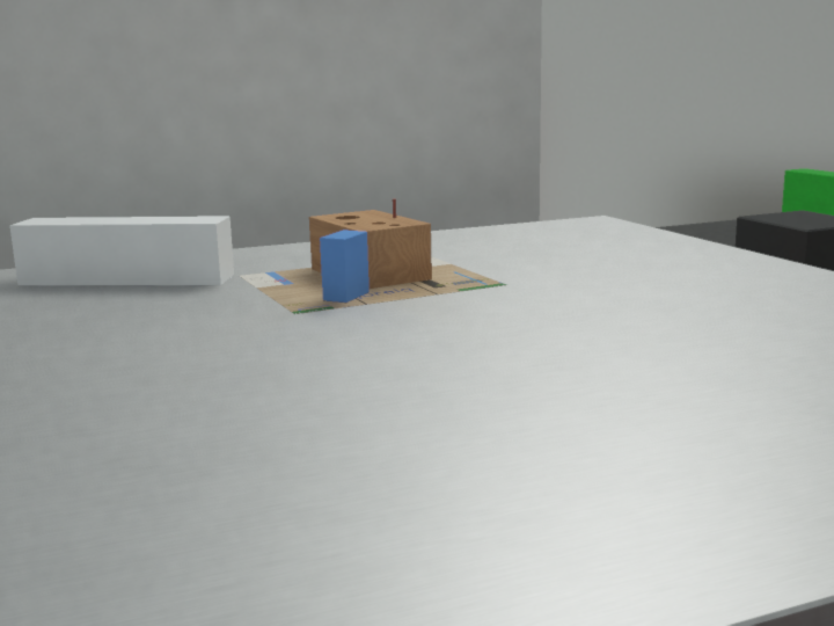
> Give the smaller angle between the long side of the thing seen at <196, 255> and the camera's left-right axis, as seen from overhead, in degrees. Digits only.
5
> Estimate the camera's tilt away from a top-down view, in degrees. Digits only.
75
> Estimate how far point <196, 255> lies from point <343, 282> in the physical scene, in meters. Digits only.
0.213
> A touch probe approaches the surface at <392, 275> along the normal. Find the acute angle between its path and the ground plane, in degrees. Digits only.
0
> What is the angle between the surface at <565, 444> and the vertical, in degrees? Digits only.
90
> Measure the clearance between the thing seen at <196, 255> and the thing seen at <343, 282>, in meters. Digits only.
0.159
